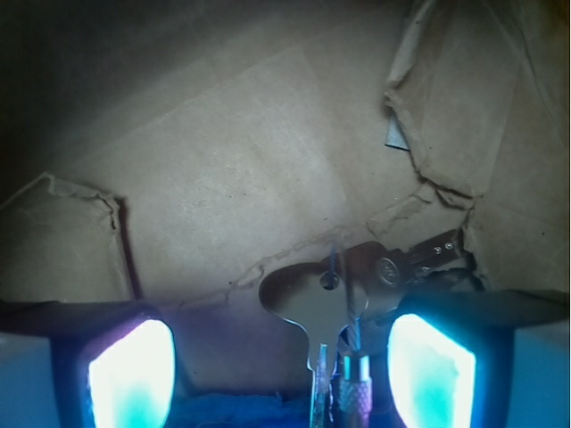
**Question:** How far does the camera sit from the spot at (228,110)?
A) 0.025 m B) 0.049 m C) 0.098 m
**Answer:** C

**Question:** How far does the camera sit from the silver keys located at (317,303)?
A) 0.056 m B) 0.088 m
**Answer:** B

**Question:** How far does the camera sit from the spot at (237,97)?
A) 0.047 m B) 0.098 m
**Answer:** B

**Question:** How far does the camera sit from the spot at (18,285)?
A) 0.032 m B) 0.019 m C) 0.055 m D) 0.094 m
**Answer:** D

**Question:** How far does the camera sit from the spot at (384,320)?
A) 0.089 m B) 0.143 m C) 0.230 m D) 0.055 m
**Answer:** A

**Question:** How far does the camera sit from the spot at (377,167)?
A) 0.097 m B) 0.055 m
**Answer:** A

